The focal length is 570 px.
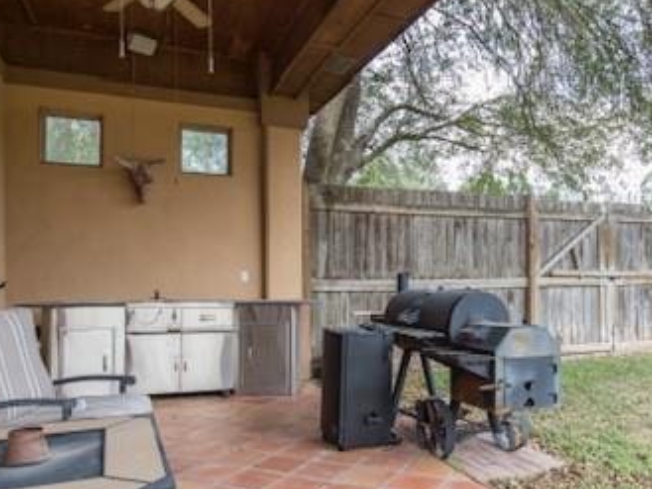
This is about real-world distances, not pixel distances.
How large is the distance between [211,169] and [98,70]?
133cm

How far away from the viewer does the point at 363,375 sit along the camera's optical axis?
3.61 meters

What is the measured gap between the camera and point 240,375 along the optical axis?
17.2 feet

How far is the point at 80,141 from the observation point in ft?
18.7

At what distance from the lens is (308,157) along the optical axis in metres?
8.73

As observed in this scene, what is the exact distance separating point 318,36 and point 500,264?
3484 millimetres

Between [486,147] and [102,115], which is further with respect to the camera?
[486,147]

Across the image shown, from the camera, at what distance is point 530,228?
661 cm

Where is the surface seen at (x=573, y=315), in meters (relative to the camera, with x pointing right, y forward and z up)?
(3.08, 6.72, -0.89)

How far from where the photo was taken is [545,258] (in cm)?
670

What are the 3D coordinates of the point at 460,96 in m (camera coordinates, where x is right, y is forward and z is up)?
(1.93, 7.97, 2.08)

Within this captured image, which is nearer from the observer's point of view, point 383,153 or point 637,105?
point 637,105

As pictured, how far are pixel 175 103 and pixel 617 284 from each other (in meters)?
5.60

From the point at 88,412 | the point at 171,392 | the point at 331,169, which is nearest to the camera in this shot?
the point at 88,412

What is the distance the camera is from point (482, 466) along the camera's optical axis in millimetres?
3204

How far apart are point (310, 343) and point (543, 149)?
14.1 ft

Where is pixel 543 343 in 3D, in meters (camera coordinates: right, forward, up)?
(1.23, 3.07, -0.56)

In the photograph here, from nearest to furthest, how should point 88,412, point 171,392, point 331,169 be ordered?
1. point 88,412
2. point 171,392
3. point 331,169

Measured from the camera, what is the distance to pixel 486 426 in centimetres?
358

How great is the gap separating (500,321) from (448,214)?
2.99m

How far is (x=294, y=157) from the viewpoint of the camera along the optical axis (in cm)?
596

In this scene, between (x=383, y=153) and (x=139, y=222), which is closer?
(x=139, y=222)

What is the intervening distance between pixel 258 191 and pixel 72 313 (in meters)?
2.11
